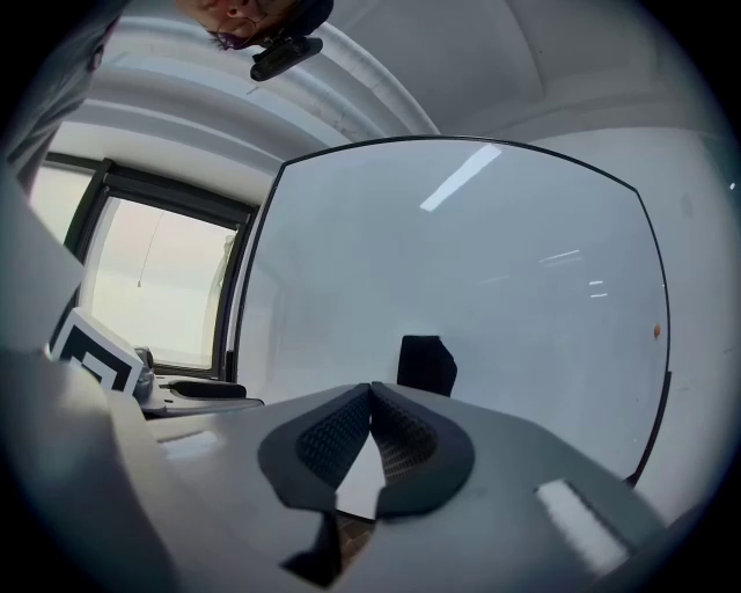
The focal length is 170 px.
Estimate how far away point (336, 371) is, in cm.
28.7
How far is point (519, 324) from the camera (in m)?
0.230
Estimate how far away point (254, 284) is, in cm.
37.5
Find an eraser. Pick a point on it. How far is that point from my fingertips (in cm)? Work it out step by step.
Where the fingertips would meet: pixel (360, 377), depth ≈ 10.7 cm
Eraser: pixel (427, 365), depth ≈ 21.8 cm
Forward = object depth - fingertip depth = 21.8 - 10.7 = 11.1 cm
Right of the fingertips ≈ 8.2 cm
Down from the fingertips ≈ 4.0 cm
Total distance = sqrt(forward^2 + right^2 + down^2) = sqrt(11.1^2 + 8.2^2 + 4.0^2) = 14.4 cm
